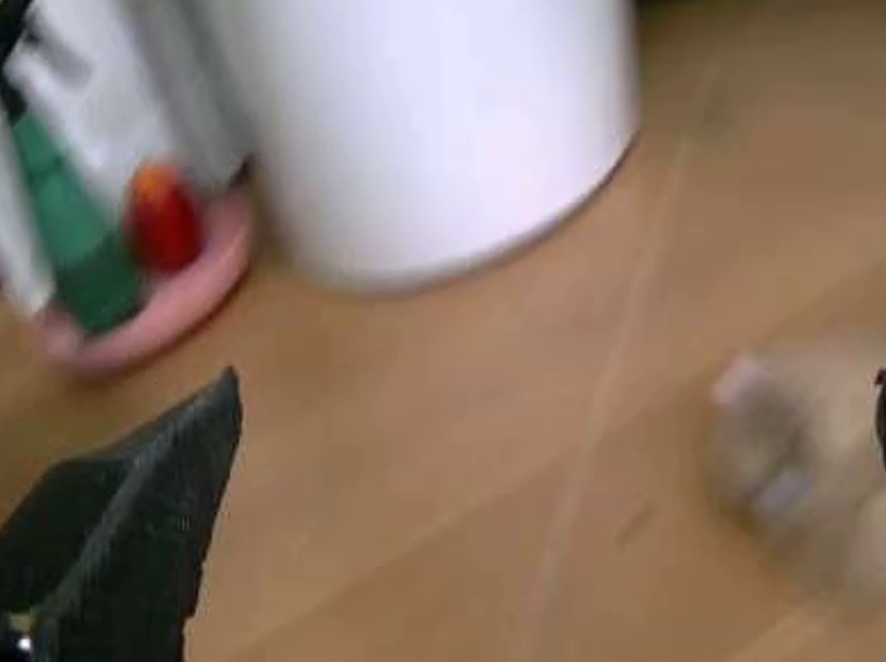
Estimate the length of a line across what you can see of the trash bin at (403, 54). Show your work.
Actual size ≈ 33.5 cm
Opposite edges: (225, 65), (632, 42)
Apparent size = sqrt((632 - 225)^2 + (65 - 42)^2) = 408 px
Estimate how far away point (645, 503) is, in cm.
38.4
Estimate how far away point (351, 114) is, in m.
0.539
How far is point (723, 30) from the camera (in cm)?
76.7
